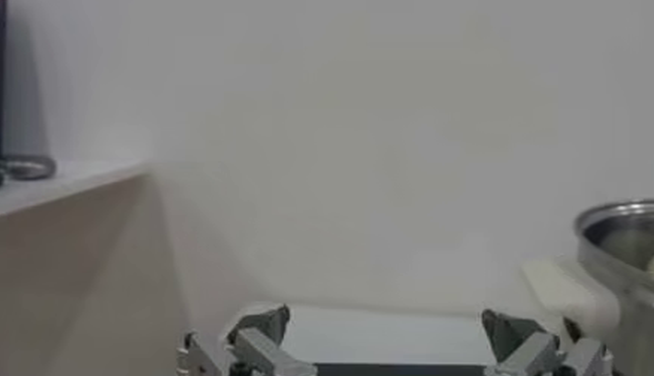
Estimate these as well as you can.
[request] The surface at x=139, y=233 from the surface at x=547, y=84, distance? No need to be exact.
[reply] My estimate is 63cm.
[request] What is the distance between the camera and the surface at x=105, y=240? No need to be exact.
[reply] 81cm, roughly.
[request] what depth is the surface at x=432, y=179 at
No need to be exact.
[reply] Around 66cm.
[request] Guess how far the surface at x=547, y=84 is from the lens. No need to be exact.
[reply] 61cm.
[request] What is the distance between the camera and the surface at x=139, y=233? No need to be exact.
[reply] That's 79cm.
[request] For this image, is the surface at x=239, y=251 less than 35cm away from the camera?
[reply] No.
